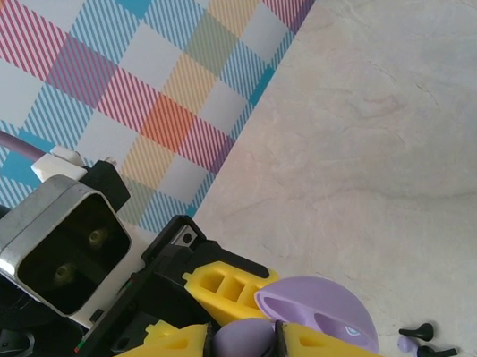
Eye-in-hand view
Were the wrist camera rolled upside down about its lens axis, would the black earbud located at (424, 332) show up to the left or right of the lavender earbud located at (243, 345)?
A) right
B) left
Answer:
B)
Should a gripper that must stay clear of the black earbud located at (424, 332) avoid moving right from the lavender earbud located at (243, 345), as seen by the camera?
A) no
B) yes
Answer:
B)
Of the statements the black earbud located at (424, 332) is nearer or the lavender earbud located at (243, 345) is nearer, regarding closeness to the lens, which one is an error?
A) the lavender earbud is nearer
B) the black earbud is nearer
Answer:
B)
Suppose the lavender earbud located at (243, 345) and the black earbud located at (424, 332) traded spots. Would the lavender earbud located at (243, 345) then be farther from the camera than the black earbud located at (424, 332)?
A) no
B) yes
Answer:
B)
